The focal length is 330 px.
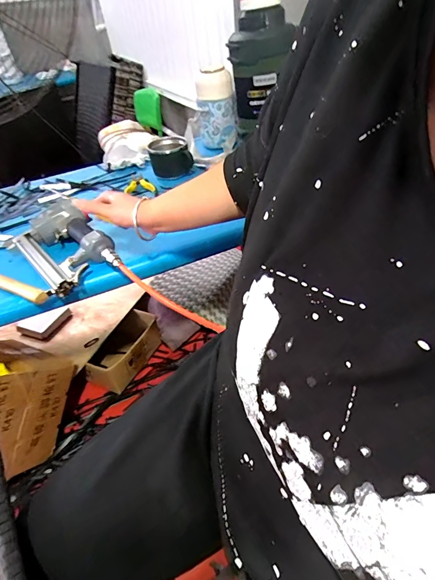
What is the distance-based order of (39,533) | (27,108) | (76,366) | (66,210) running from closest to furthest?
(39,533) < (66,210) < (76,366) < (27,108)

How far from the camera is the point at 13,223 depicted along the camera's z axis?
2.662ft

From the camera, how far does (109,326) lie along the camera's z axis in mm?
1040

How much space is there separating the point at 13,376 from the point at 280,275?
703 millimetres

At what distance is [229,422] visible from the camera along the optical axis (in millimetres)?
301

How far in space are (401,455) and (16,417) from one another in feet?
2.714

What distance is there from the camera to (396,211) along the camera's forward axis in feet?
0.591

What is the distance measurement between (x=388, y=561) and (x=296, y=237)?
0.168 meters

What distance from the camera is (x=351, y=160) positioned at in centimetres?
18.9

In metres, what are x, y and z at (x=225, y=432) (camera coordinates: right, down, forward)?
(0.008, 0.131, 0.307)

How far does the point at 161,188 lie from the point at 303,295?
2.445ft

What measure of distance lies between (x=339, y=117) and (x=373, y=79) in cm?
2.2

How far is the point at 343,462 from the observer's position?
171 millimetres

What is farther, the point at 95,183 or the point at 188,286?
the point at 188,286

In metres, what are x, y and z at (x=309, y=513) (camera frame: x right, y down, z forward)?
(0.054, 0.130, 0.195)

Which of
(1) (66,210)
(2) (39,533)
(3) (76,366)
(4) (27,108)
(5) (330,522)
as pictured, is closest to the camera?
(5) (330,522)

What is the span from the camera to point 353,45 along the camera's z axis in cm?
17.6

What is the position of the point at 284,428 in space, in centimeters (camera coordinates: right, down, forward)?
(4.0, 8.2, 19.8)

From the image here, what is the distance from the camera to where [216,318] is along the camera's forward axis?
1083 millimetres

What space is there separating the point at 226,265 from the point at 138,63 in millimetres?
1618

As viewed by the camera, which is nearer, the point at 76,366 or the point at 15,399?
the point at 15,399

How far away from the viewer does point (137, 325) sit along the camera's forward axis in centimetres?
109.1
